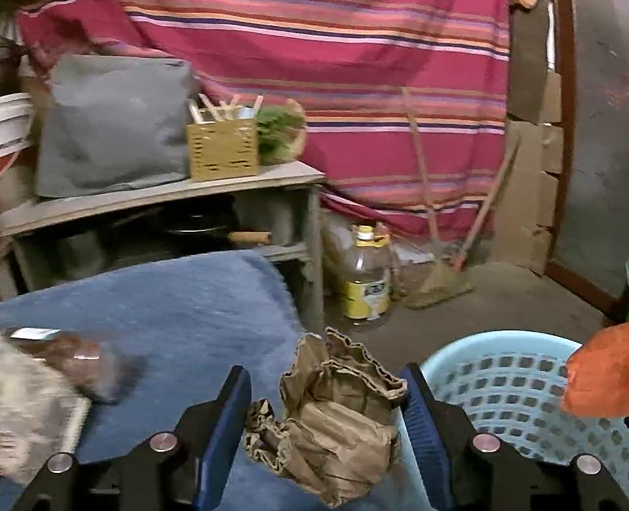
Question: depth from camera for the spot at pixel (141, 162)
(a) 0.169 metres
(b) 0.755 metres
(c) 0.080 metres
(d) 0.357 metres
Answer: (b) 0.755 metres

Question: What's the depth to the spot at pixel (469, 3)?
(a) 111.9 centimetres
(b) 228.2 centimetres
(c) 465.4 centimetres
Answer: (a) 111.9 centimetres

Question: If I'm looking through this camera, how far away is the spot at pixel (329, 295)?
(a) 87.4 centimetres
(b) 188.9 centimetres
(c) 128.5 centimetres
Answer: (c) 128.5 centimetres

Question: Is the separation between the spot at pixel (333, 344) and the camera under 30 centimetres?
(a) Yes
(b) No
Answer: (a) Yes

